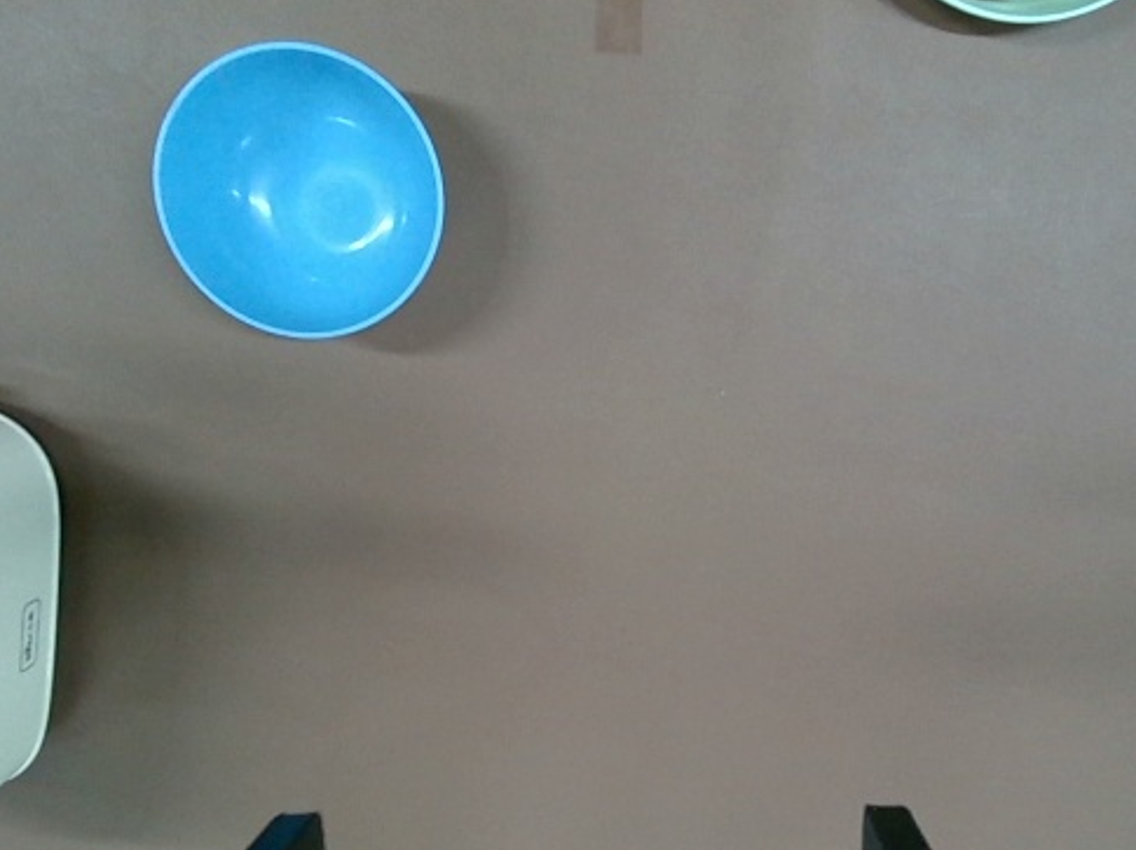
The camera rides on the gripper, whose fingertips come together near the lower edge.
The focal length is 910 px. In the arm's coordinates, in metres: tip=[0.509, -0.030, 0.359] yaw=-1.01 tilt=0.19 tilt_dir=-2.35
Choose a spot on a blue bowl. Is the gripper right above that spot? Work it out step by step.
Blue bowl: pixel (298, 169)
Spot straight below the gripper: (608, 423)
Offset right in the picture ≈ -0.153 m
Offset up in the picture ≈ 0.140 m
Picture right, in the arm's axes = (cos(yaw), sin(yaw)) = (cos(-1.01), sin(-1.01)) = (0.532, -0.847)
Picture up, in the arm's axes = (-sin(yaw), cos(yaw)) = (0.847, 0.532)
Move = offset right × picture right + offset up × picture up = -0.153 × (0.532, -0.847) + 0.140 × (0.847, 0.532) = (0.037, 0.204) m
New position = tip + move = (0.509, -0.030) + (0.037, 0.204) = (0.546, 0.174) m
Distance to move = √(0.037² + 0.204²) = 0.207 m
Lined up (within 0.02 m)? 0.207 ≥ 0.02, so no
